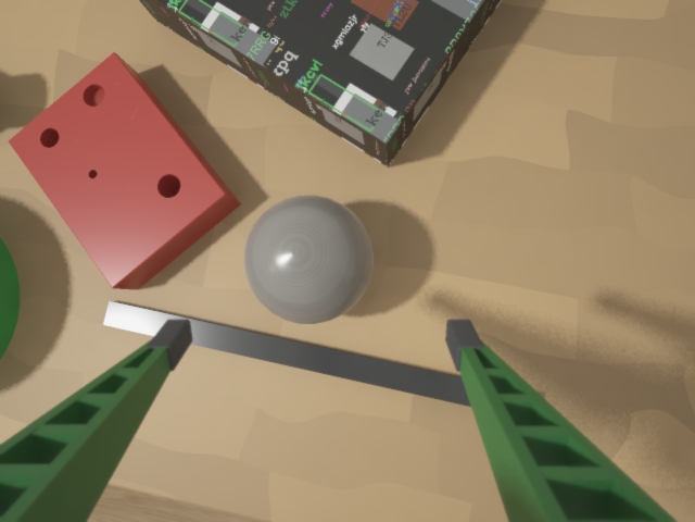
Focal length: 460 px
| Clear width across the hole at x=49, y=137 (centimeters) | 1.0 |
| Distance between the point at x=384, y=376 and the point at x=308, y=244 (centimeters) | 8.2 |
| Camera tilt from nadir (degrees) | 8 |
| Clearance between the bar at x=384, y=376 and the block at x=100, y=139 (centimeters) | 0.8 |
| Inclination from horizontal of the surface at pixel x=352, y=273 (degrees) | 52 |
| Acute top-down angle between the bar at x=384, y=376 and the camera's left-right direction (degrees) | 11 |
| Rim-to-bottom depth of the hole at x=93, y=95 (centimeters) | 0.5 |
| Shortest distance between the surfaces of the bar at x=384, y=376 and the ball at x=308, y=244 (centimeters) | 1.8 |
